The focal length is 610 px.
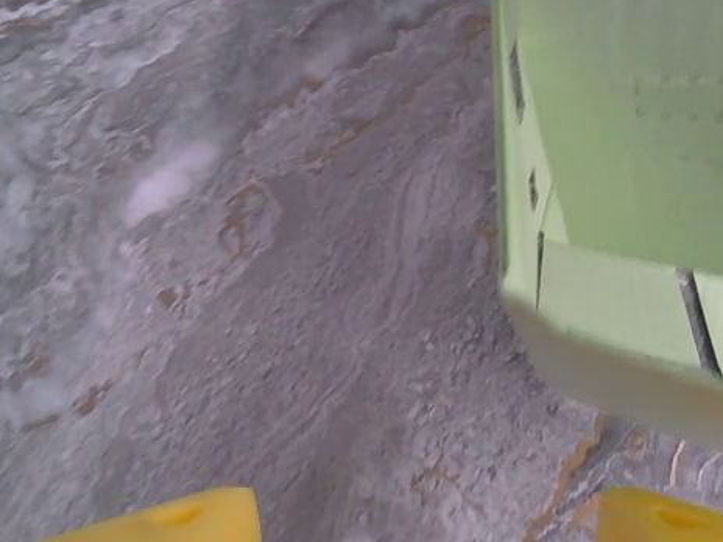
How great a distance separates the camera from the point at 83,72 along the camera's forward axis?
19.3 centimetres

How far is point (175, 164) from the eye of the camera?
18.2 centimetres

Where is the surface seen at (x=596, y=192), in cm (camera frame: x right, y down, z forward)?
(3.4, -1.1, 8.5)

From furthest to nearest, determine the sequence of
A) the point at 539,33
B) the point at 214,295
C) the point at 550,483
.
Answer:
the point at 214,295 > the point at 550,483 > the point at 539,33

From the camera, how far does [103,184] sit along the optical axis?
0.602 ft

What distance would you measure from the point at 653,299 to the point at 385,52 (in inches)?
4.10

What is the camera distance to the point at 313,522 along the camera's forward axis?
6.12 inches

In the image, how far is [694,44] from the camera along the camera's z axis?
64 mm

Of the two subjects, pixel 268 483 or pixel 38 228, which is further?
pixel 38 228

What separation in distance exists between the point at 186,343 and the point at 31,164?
72 mm

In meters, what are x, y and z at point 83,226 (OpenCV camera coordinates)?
(-0.078, -0.012, 0.181)

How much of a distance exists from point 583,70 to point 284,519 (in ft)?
0.42

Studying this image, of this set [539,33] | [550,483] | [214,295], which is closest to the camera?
[539,33]

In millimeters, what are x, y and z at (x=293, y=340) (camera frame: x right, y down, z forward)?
(-18, 19, 167)

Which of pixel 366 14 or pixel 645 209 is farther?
pixel 366 14

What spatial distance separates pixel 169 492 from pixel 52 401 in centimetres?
4.1

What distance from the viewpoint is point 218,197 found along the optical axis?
0.586 feet

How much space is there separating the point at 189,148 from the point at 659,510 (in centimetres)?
15.4

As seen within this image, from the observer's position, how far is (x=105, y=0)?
197mm

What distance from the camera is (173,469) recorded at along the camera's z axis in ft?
0.53

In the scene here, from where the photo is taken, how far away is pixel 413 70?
180 millimetres

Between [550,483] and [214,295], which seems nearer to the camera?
[550,483]

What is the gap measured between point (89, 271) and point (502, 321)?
0.12 m
